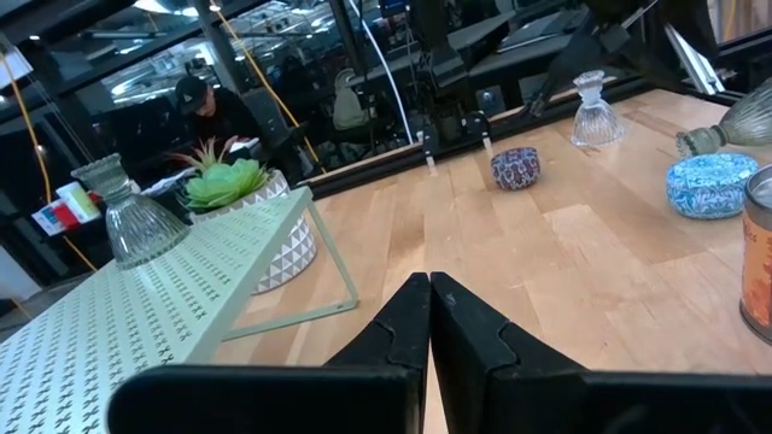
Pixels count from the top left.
Query: Compute the distance between the fingertips and the white patterned pot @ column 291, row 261.
A) 33.1 inches
B) 17.4 inches
Result: B
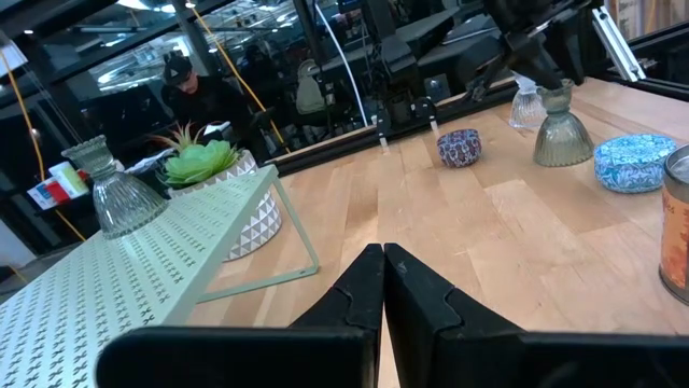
Query: Compute the distance between the fingertips and the white patterned pot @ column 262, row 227.
A) 8.7 inches
B) 17.5 inches
Result: B
